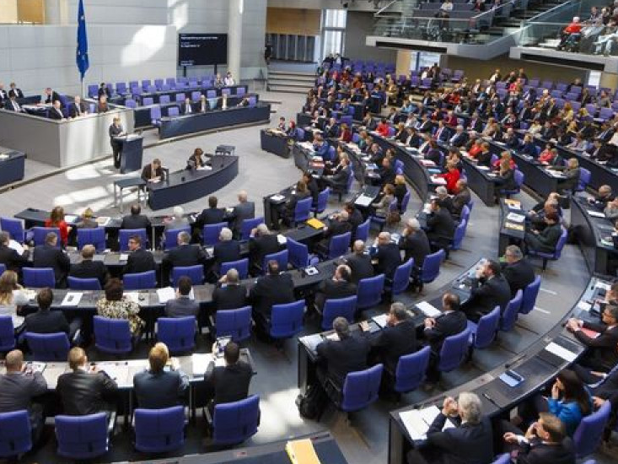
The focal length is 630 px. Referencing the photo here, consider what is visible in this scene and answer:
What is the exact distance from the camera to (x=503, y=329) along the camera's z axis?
8.83 metres

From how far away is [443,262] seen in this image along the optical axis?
1212 cm

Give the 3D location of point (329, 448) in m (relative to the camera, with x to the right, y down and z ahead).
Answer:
(0.17, 1.83, 5.37)

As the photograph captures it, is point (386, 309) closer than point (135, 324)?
No

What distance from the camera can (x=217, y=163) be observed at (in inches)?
666

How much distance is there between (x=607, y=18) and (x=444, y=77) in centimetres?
749

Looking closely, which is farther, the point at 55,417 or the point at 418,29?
the point at 418,29

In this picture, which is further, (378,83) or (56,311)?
(378,83)

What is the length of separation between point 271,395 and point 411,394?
1.76 m

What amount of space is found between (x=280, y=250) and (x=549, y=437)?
20.2 ft

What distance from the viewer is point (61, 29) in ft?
75.1

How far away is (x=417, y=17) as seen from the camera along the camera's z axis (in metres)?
29.7

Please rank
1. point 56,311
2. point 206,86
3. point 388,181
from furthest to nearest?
1. point 206,86
2. point 388,181
3. point 56,311

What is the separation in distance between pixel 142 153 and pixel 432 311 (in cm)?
1357

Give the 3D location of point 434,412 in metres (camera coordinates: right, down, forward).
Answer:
(1.22, 1.75, 6.10)

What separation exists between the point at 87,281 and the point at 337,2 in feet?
95.1

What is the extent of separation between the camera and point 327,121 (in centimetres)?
2124

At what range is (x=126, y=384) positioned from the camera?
6.63 metres

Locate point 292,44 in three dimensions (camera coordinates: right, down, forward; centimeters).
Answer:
(-109, -1244, 4213)

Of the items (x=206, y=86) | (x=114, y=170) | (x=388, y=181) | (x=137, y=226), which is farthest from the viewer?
(x=206, y=86)

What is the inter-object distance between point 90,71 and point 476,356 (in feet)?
67.2

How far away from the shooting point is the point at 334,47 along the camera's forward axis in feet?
132

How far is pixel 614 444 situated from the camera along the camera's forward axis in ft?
22.6
